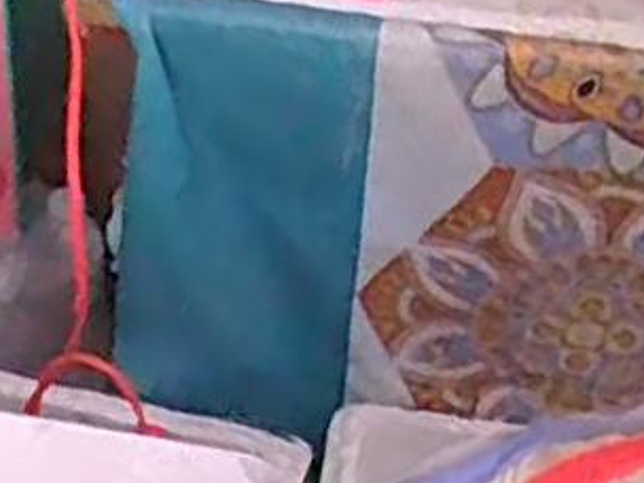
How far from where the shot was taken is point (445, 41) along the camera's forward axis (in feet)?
2.677

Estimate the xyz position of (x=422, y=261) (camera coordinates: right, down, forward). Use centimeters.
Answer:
(6.7, 1.3, 92.1)

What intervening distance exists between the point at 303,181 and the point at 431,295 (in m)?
0.125

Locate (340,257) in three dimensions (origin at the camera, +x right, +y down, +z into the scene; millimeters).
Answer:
(12, 11, 923)

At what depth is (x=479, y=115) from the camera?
83.8cm

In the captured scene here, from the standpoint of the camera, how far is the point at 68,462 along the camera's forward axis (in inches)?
22.53

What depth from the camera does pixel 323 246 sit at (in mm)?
922

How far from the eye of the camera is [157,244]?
3.030 feet

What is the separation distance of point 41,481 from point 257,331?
40.4 cm

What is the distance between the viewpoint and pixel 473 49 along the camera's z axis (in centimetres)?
81.3

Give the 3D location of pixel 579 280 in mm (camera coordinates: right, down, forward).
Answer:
(169, 25, 919)

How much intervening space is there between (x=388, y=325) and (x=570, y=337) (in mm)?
124

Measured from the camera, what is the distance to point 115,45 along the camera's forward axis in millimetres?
847

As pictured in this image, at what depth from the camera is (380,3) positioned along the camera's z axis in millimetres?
839

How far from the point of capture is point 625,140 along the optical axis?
83.9cm

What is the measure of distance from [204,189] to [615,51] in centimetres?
27.8

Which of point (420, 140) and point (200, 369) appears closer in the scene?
point (420, 140)

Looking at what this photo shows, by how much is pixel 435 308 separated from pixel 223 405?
0.555 ft

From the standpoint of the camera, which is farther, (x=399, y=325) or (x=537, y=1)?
(x=399, y=325)

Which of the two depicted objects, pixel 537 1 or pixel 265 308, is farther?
pixel 265 308

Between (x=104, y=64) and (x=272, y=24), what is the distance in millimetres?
117
